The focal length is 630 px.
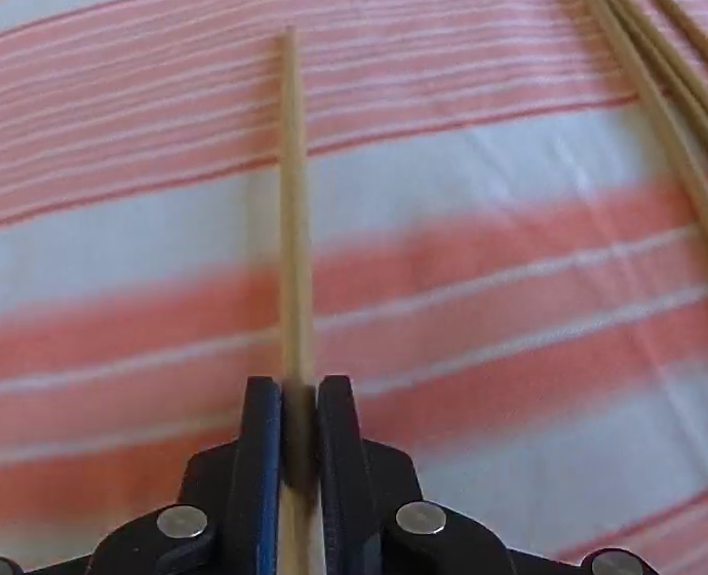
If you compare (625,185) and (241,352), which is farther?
(625,185)

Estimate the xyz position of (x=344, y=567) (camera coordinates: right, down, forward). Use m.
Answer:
(-0.001, 0.036, 0.075)

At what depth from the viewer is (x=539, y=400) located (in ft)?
0.428

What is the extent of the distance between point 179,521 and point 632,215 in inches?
5.17

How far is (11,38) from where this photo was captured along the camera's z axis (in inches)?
7.10

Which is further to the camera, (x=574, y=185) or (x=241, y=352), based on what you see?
(x=574, y=185)

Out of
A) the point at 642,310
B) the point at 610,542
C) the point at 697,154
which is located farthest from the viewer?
the point at 697,154

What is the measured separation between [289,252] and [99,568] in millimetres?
91

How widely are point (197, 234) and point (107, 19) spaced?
94 mm

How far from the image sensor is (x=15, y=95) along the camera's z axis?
168mm

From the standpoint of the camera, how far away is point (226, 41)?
17.8cm

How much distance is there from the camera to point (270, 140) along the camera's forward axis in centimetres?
16.1

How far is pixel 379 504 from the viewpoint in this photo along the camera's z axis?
0.286ft

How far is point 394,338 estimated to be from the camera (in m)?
0.136

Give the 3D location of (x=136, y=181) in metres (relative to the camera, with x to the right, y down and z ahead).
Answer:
(-0.055, -0.027, 0.154)

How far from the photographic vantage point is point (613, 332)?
13.8 cm

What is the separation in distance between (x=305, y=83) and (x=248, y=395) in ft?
0.317

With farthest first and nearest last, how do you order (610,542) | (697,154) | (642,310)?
(697,154) > (642,310) > (610,542)

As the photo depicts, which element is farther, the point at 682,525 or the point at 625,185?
the point at 625,185

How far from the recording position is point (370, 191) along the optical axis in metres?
0.154

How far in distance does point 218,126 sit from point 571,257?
97 millimetres

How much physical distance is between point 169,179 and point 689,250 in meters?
0.136

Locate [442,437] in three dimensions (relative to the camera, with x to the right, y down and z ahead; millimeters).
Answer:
(18, 31, 127)
